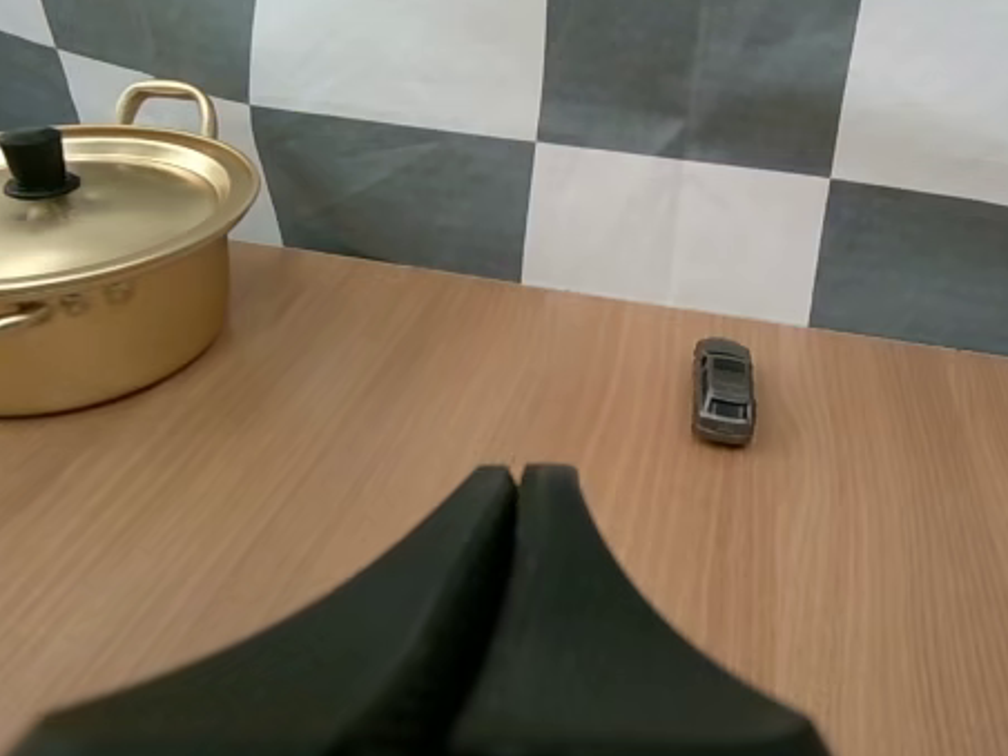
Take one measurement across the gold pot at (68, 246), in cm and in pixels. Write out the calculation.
Real size ≈ 11.5 cm
Edges: (34, 131), (115, 396)
Size in the image = √((115 - 34)² + (396 - 131)²) = 277 px
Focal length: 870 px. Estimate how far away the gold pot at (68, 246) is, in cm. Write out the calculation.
Depth = focal length · real size / size in the image = 870 · 11.5 / 277 = 36.1 cm
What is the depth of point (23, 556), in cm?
28.6
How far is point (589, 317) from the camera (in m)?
0.451
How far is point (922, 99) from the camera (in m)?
0.418
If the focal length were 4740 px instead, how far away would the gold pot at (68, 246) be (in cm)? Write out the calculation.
Depth = focal length · real size / size in the image = 4740 · 11.5 / 277 = 196.8 cm
